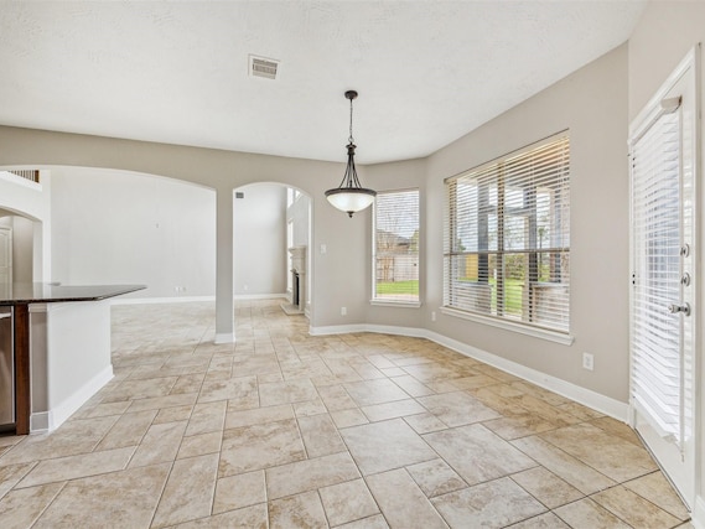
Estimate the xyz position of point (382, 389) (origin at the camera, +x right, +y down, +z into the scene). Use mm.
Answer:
(265, 1128, 2899)

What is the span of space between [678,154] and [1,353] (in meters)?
4.19

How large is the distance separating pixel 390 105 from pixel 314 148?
58.6 inches

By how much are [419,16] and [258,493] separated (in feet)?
9.46

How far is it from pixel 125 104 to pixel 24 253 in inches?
319

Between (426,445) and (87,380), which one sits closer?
(426,445)

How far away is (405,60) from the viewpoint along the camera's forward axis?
2.47 metres

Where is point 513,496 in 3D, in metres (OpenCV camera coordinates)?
(0.79, 1.14, 1.59)

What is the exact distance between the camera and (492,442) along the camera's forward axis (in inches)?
80.6

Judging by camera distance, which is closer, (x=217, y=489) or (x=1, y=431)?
(x=217, y=489)

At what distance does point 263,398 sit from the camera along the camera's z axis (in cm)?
273

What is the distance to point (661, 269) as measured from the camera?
188cm

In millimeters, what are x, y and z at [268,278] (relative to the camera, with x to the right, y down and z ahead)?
(-2625, 428, 9957)

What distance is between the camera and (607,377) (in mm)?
2420

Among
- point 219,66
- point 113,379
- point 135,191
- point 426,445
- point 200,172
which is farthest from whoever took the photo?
point 135,191

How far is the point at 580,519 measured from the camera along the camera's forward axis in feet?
4.74

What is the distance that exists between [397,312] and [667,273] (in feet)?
11.3

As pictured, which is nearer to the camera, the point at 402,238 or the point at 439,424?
the point at 439,424

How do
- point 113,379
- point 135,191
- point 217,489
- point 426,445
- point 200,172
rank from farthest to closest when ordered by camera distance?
point 135,191, point 200,172, point 113,379, point 426,445, point 217,489

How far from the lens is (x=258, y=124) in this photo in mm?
3622

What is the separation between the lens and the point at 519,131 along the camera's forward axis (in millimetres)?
3169

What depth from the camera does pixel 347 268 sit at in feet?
16.6

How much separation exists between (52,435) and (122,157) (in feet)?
10.6
